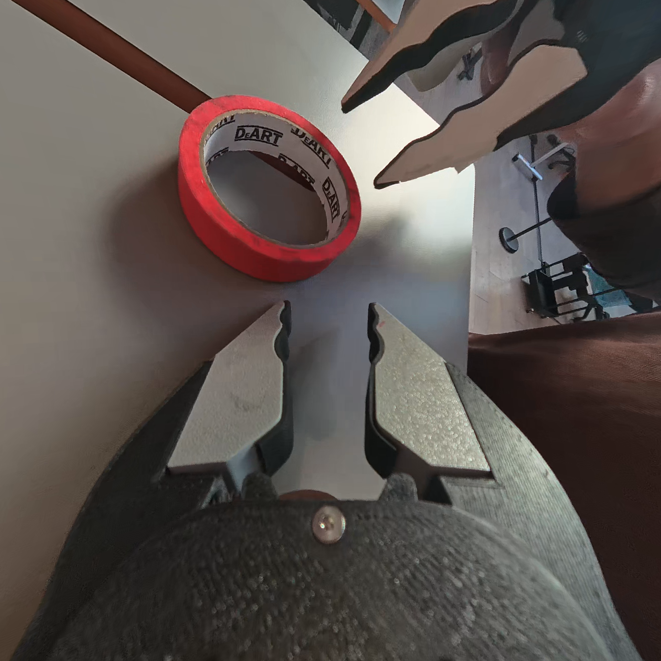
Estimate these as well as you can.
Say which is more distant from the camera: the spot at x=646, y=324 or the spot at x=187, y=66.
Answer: the spot at x=646, y=324
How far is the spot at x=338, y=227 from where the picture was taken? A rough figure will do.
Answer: 16 centimetres
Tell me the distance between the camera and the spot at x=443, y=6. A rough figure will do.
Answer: 14 centimetres
